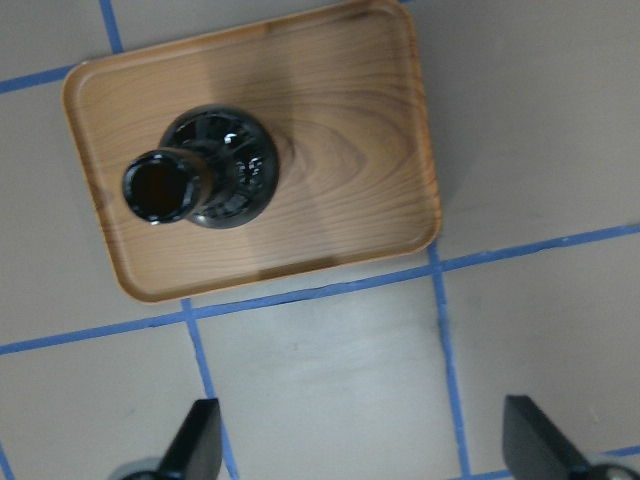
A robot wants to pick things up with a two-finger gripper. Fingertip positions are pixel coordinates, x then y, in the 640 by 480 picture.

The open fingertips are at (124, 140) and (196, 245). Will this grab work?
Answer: Yes

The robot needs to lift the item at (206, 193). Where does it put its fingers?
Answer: [[162, 103], [237, 237]]

